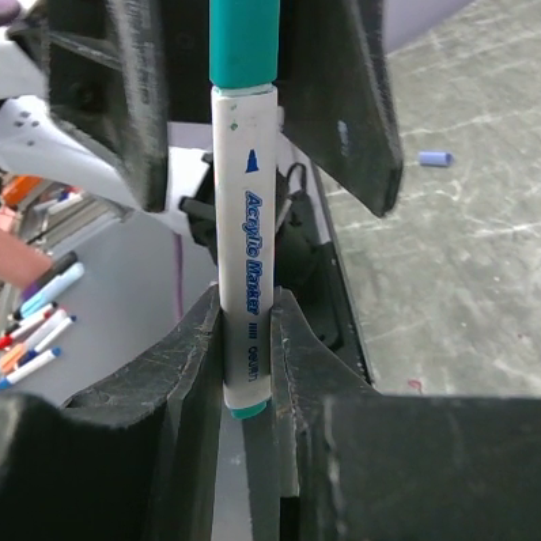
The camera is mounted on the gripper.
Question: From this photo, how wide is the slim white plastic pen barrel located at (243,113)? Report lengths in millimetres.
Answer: It's about 12 millimetres across.

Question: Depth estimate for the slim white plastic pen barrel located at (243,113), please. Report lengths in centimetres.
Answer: Depth: 9 centimetres.

